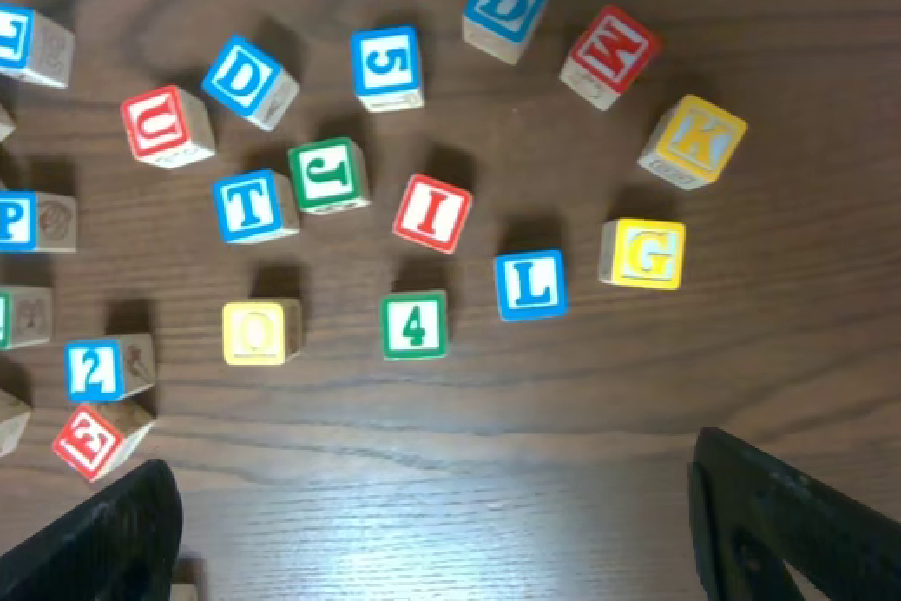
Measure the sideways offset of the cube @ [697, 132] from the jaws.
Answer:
Just about 125 millimetres to the right.
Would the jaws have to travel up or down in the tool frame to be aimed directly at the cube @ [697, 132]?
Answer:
Go up.
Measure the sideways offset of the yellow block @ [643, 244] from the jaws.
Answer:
Just about 102 millimetres to the right.
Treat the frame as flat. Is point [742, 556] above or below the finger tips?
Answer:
Point [742, 556] appears below the finger tips in the frame.
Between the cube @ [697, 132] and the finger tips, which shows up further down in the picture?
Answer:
The finger tips are further down in the picture.
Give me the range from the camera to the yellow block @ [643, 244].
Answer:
256 millimetres, roughly.
